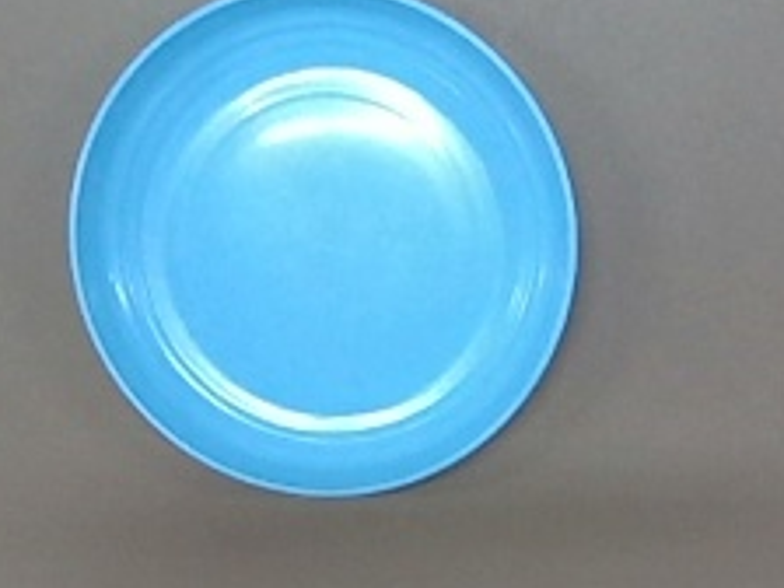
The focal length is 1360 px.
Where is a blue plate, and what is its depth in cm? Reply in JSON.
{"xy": [327, 222], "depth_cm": 54.3}
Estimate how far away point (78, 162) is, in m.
0.523
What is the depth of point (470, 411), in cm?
54.7
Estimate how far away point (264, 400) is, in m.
0.556
